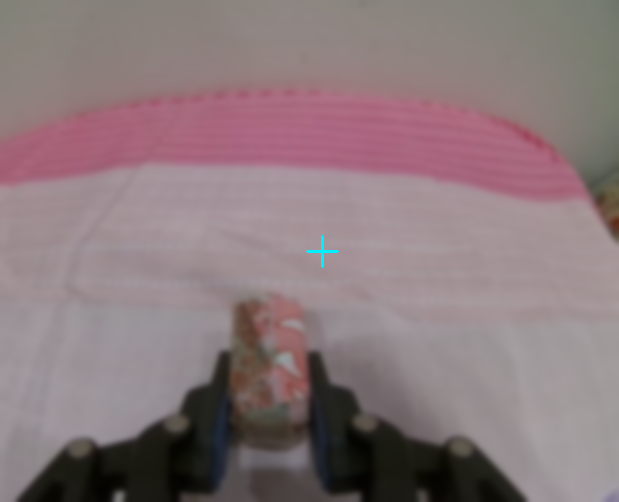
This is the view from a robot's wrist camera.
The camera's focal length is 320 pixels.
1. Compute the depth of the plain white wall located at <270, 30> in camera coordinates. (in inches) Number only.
10.9
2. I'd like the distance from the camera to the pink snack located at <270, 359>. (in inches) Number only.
3.6
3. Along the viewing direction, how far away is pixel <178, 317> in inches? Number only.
5.2
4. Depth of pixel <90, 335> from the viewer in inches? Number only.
4.7
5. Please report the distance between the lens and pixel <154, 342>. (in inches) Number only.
4.8
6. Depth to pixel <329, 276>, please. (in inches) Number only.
6.2
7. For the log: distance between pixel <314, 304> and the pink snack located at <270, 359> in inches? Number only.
2.1
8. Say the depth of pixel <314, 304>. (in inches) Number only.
5.7
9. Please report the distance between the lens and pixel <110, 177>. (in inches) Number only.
8.2
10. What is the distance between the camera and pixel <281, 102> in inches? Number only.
11.8
